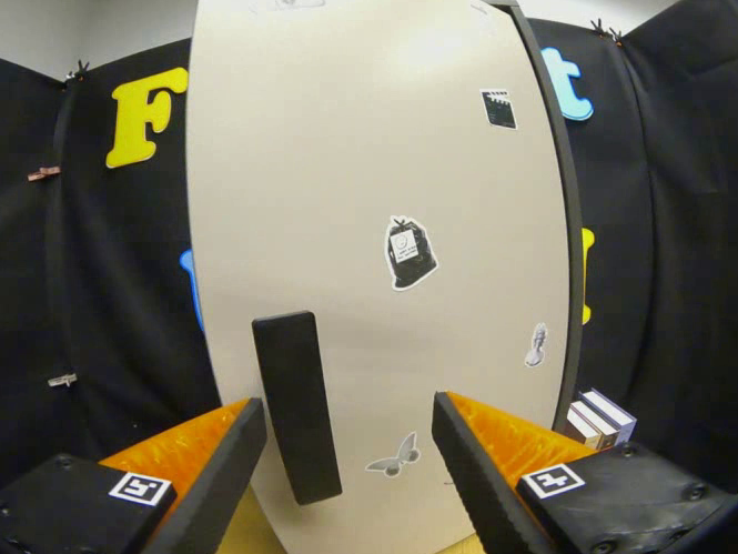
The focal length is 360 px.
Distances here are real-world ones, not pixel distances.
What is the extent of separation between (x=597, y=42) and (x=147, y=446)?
132.0 cm

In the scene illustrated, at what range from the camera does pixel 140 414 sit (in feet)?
2.464

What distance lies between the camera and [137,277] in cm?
73.5

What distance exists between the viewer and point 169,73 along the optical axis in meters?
0.700

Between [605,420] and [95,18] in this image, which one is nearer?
[605,420]

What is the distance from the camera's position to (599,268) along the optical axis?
2.679 feet

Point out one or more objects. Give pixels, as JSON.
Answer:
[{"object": "handle", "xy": [296, 405]}, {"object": "door", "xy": [382, 222]}]

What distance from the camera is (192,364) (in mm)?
753

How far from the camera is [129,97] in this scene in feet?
2.300

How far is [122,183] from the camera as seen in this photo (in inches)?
28.38

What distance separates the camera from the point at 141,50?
0.738 metres

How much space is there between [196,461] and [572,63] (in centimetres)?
116.0

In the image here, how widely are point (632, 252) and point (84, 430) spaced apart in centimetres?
161.8

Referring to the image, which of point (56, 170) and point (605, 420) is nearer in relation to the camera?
point (605, 420)

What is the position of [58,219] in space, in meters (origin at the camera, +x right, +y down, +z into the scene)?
(-0.816, -0.154, 0.689)

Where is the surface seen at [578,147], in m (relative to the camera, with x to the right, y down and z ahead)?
(0.552, -0.368, 0.773)

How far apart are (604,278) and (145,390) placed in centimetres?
122.3
